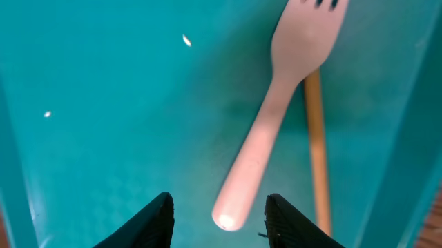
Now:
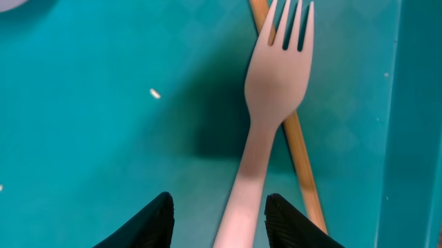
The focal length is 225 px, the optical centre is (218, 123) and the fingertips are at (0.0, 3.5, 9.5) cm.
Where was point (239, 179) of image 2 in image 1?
[254, 127]
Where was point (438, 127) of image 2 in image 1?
out of view
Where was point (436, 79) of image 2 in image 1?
out of view
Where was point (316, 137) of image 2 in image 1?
[334, 98]
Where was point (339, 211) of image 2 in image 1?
[343, 170]
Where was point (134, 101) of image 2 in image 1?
[168, 47]
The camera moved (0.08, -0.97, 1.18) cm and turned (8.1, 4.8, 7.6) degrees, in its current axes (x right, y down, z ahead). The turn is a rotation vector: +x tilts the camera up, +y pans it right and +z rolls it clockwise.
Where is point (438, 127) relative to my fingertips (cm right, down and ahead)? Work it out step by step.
In image 1: out of view, so can't triangulate
Estimated depth ≈ 9.1 cm
Right of the camera = (x - centre x) · depth / focal length = (438 - 218) · 9.1 / 225 = 8.9 cm
Down from the camera = (y - centre y) · depth / focal length = (127 - 123) · 9.1 / 225 = 0.2 cm
From the fingertips = (right, down, depth) - fingertips = (8.9, 0.2, 9.1) - (0.0, 3.5, 9.5) = (8.9, -3.3, -0.4) cm
Between the fingers? no
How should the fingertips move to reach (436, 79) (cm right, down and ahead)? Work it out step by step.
In image 1: out of view, so can't triangulate
Estimated depth ≈ 9.0 cm
Right of the camera = (x - centre x) · depth / focal length = (436 - 218) · 9.0 / 225 = 8.7 cm
Down from the camera = (y - centre y) · depth / focal length = (79 - 123) · 9.0 / 225 = -1.8 cm
From the fingertips = (right, down, depth) - fingertips = (8.7, -1.8, 9.0) - (0.0, 3.5, 9.5) = (8.7, -5.3, -0.5) cm
Between the fingers? no
